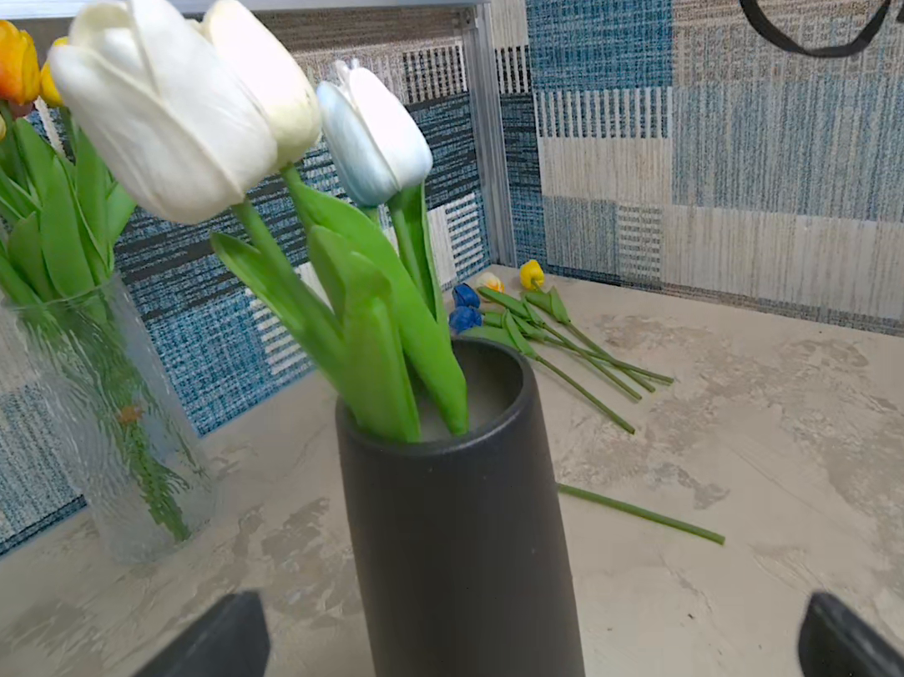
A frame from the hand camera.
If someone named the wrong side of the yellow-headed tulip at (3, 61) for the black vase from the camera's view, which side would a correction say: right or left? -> right
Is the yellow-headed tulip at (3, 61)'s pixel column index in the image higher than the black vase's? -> no
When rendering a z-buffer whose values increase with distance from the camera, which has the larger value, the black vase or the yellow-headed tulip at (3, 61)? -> the yellow-headed tulip
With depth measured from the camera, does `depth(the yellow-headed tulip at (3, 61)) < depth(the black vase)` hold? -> no
